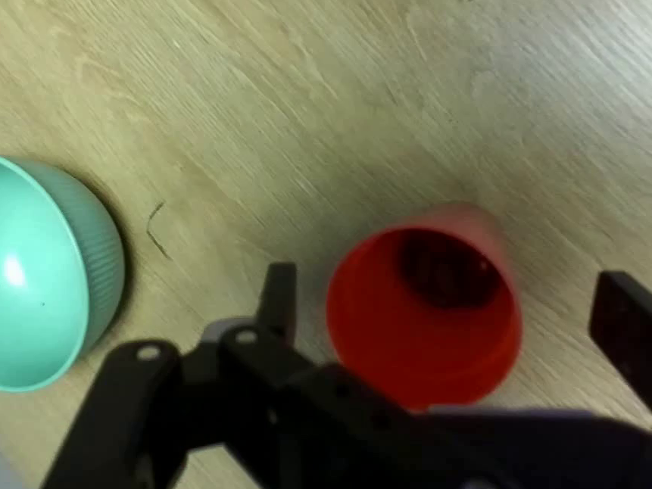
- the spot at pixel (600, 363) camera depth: 0.282 m
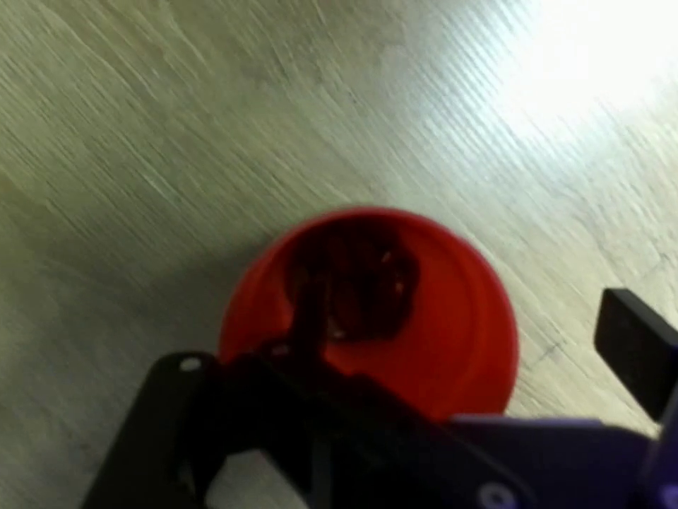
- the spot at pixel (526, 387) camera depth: 0.233 m
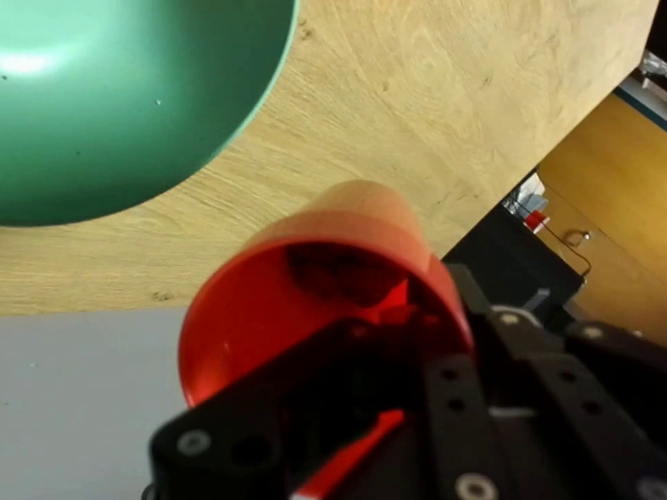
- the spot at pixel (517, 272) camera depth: 1.077 m
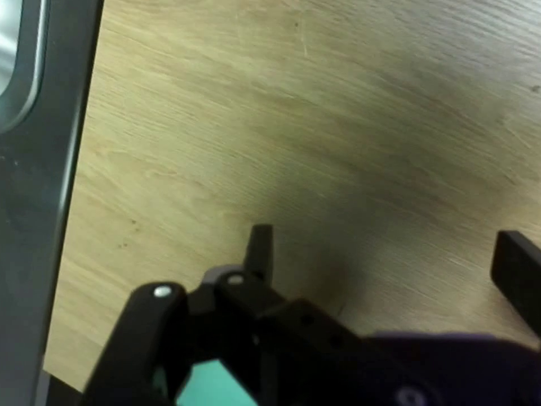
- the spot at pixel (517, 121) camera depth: 0.261 m
